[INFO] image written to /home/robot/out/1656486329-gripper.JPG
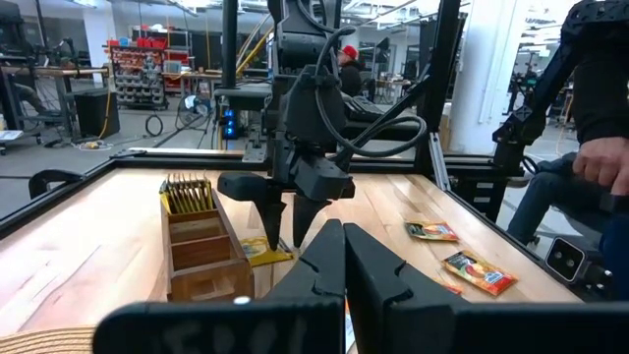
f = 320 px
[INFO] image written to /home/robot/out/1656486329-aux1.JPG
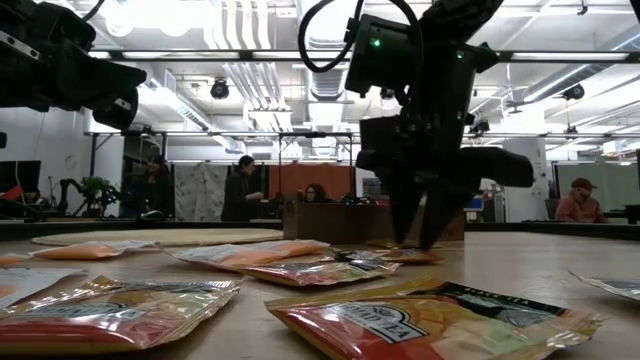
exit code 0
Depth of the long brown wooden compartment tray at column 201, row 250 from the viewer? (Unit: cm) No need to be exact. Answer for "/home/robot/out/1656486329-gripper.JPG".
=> 37
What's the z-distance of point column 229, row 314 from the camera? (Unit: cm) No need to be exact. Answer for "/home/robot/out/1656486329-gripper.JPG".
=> 4
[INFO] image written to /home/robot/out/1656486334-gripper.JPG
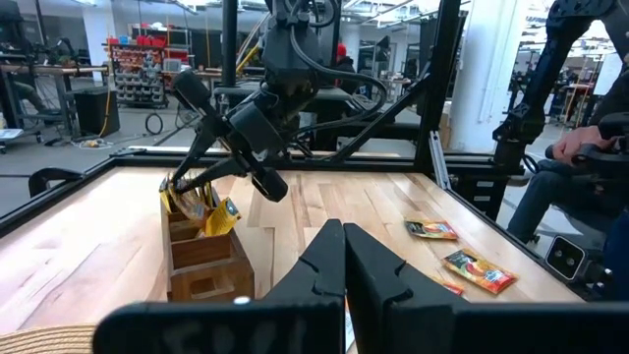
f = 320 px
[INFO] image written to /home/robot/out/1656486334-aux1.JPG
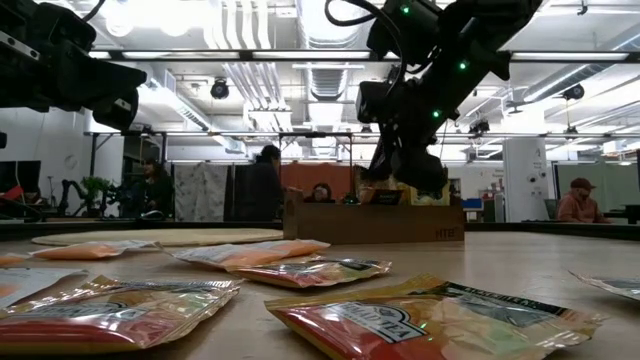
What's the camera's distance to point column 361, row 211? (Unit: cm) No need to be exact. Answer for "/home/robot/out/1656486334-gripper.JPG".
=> 65
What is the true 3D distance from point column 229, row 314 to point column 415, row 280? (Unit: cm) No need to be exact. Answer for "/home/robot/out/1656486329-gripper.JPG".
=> 4
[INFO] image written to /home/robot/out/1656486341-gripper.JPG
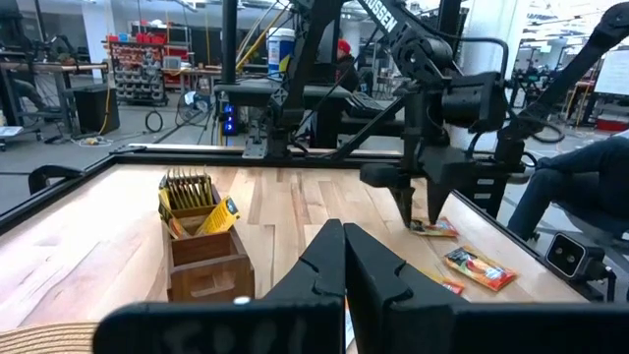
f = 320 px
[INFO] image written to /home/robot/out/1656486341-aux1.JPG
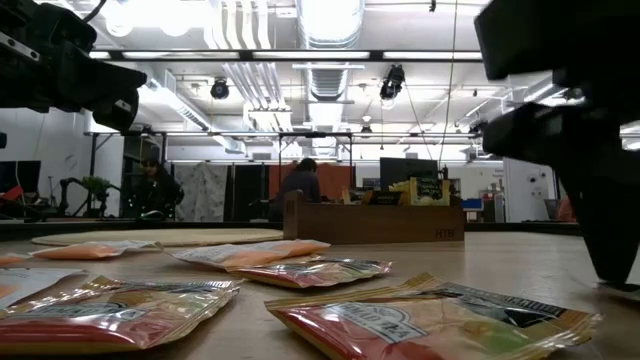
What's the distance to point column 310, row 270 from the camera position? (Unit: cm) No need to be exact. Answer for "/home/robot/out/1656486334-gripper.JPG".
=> 7
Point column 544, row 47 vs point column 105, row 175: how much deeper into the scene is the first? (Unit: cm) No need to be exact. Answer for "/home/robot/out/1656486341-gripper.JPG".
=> 317
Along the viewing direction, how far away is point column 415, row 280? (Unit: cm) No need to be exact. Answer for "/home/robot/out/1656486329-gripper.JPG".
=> 7
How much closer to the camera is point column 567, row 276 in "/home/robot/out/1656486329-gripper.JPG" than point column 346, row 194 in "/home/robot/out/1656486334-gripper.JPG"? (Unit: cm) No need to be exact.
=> 26
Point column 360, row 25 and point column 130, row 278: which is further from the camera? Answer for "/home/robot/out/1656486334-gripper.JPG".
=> point column 360, row 25
